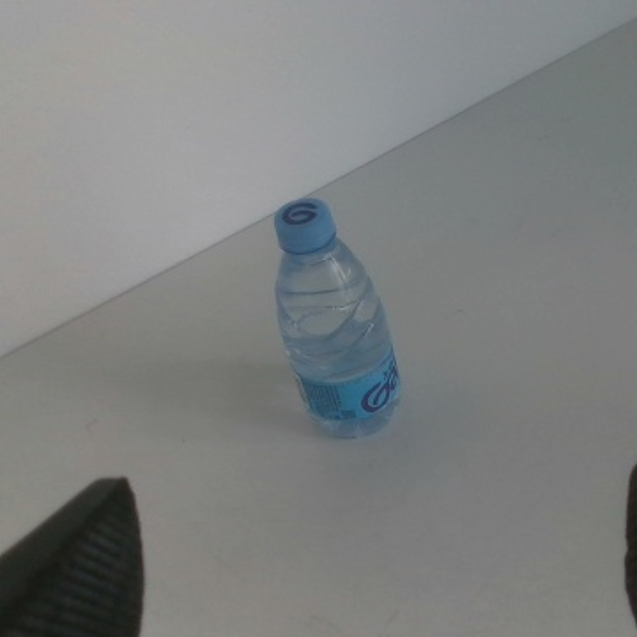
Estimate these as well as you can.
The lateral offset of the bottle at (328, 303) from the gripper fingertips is 0.025 m left.
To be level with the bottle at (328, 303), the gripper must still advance 0.318 m.
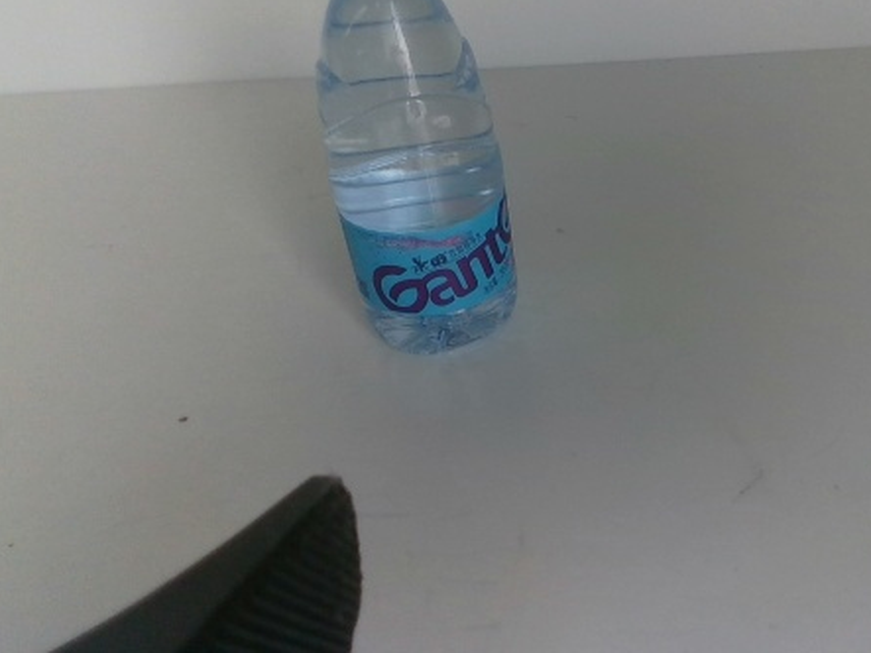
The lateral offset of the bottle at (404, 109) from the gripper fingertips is 0.069 m left.
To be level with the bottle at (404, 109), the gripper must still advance 0.216 m.
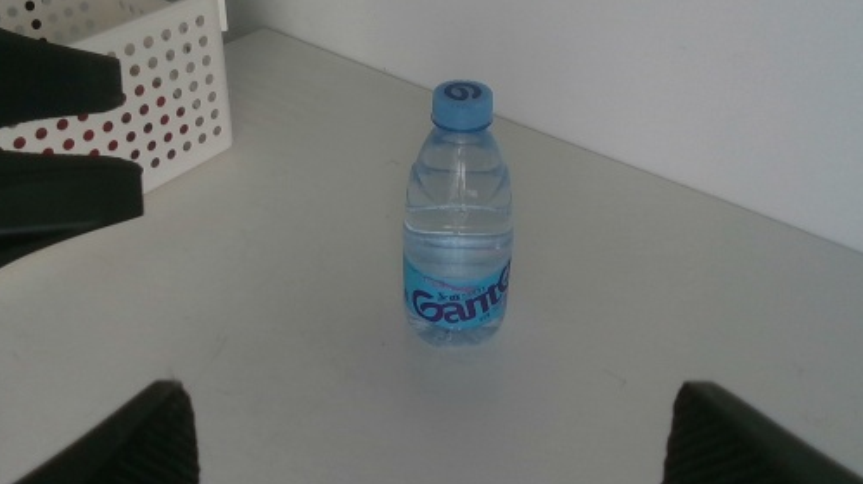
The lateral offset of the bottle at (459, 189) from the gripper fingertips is 0.030 m right.
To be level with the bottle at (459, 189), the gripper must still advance 0.306 m.
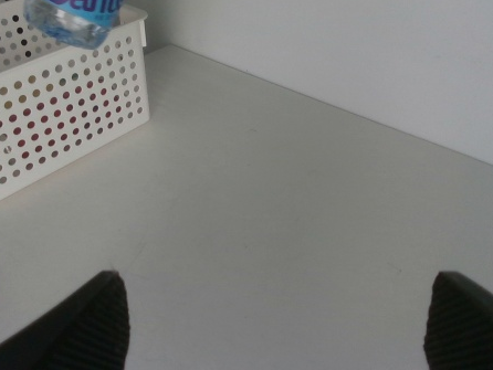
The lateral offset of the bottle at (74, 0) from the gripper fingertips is 0.136 m left.
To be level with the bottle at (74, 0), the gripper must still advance 0.280 m.
